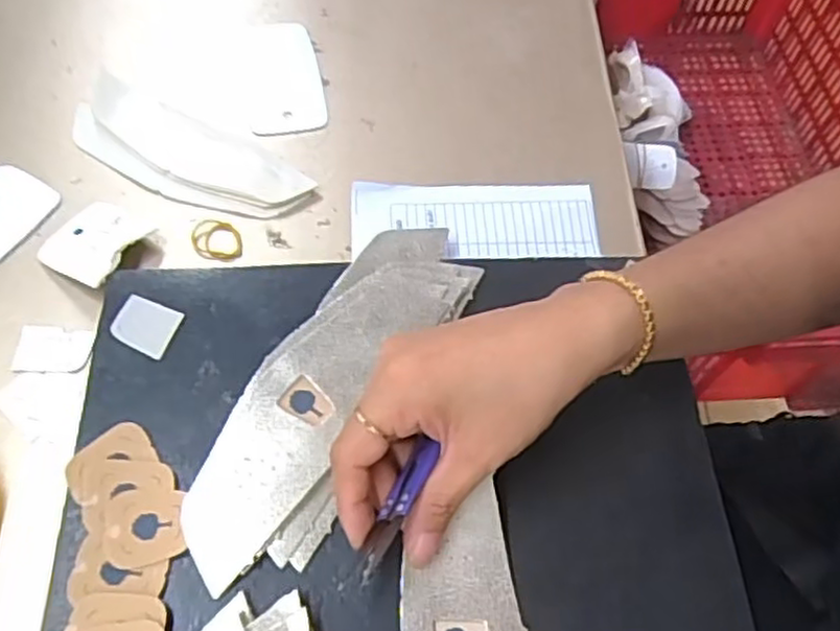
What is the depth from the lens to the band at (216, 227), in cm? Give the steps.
Opposite edges: (191, 240), (242, 240)
True size parallel to the image plane ≈ 3.0 cm
Size in the image = 242 − 191 = 51 px
Focal length ≈ 730 px
Depth = focal length × true size ÷ size in the image = 730 × 3.0 ÷ 51 = 42.9 cm
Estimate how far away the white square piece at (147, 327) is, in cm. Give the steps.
Opposite edges: (119, 310), (172, 338)
True size parallel to the image plane ≈ 3.1 cm
Size in the image = √((172 − 119)² + (338 − 310)²) = 60 px
Depth = focal length × true size ÷ size in the image = 730 × 3.1 ÷ 60 = 37.7 cm
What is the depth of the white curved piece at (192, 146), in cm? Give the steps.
Opposite edges: (77, 108), (291, 210)
True size parallel to the image plane ≈ 14.8 cm
Size in the image = √((291 − 77)² + (210 − 108)²) = 237 px
Depth = focal length × true size ÷ size in the image = 730 × 14.8 ÷ 237 = 45.6 cm
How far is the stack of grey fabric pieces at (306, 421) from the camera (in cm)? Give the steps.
Opposite edges: (447, 229), (190, 554)
True size parallel to the image plane ≈ 20.2 cm
Size in the image = √((447 − 190)² + (554 − 229)²) = 414 px
Depth = focal length × true size ÷ size in the image = 730 × 20.2 ÷ 414 = 35.6 cm
